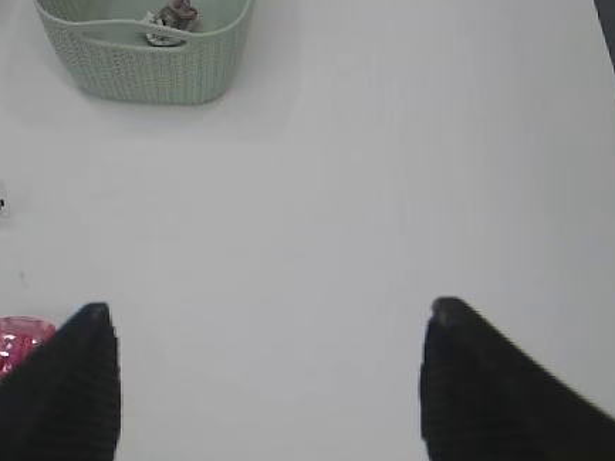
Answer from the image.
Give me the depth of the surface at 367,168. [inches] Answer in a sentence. The range from the camera to the surface at 367,168 is 20.7 in.
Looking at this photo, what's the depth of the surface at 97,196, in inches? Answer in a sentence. Along the camera's viewing axis, the surface at 97,196 is 19.3 in out.
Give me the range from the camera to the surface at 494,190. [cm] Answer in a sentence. Seen from the camera, the surface at 494,190 lies at a depth of 52.8 cm.
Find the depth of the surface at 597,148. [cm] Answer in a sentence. The surface at 597,148 lies at roughly 55.8 cm from the camera.
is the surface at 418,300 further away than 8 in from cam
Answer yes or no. Yes.
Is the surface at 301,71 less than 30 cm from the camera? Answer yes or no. No.
